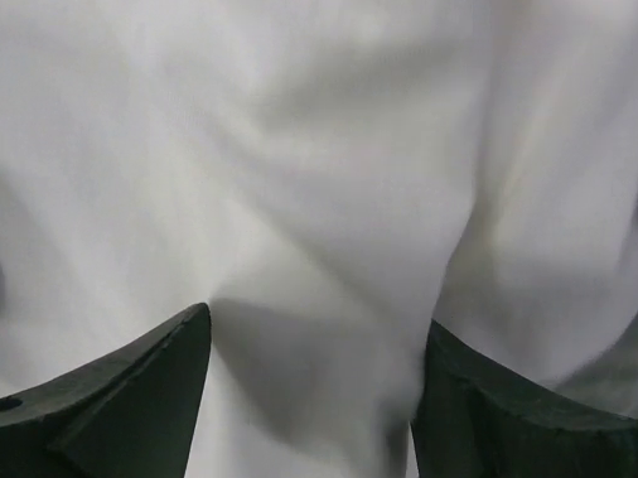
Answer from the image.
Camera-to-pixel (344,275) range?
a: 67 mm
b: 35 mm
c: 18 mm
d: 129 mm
d
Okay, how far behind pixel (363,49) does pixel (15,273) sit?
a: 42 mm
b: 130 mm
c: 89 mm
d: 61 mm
d
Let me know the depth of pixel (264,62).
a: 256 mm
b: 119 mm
b
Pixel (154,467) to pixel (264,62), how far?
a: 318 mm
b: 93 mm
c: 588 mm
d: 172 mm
b
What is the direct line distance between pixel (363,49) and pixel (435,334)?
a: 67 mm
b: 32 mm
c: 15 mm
a
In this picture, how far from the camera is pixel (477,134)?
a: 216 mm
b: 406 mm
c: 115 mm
c
